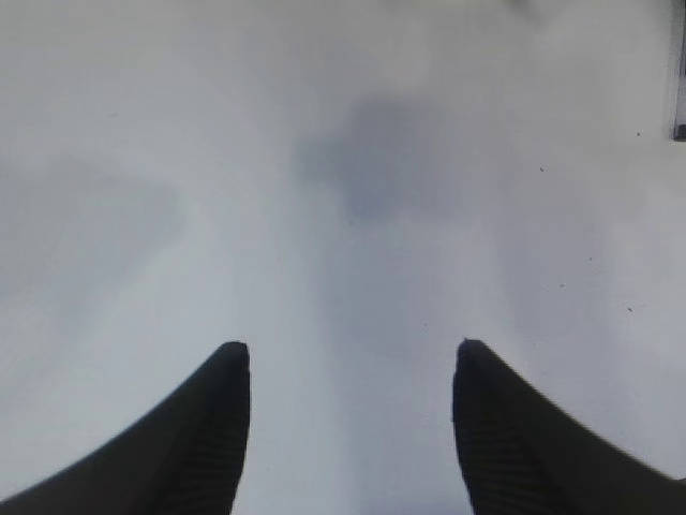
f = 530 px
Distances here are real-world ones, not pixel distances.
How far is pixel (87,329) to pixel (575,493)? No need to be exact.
approx. 0.26 m
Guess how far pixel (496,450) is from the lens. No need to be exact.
approx. 0.09 m
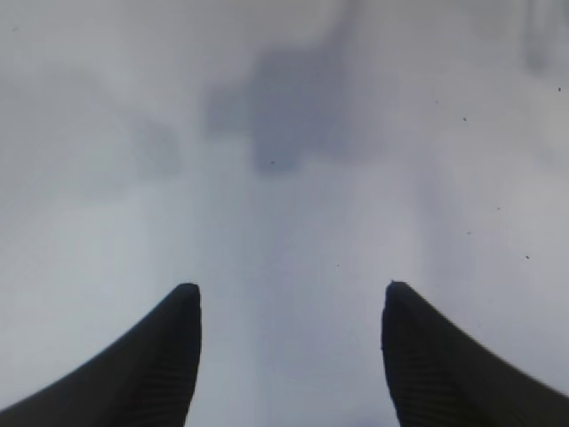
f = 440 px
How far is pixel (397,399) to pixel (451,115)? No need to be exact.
approx. 0.19 m
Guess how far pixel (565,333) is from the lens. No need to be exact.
approx. 0.29 m
